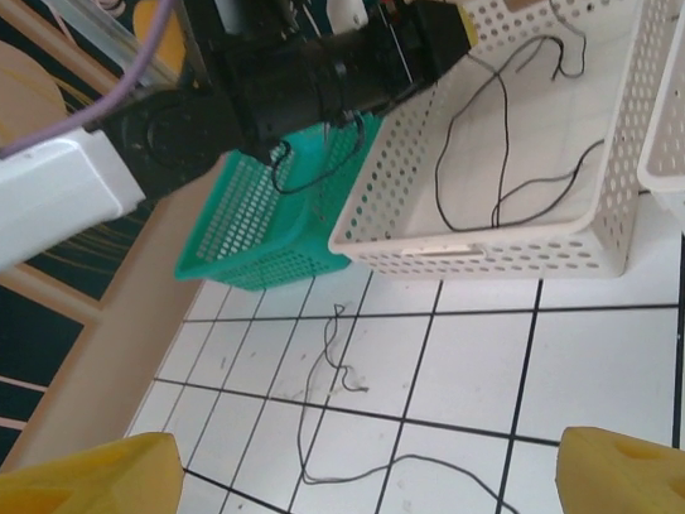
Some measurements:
1. Is the teal basket located at <276, 241> inside 20 in of the manipulator's finger tips?
yes
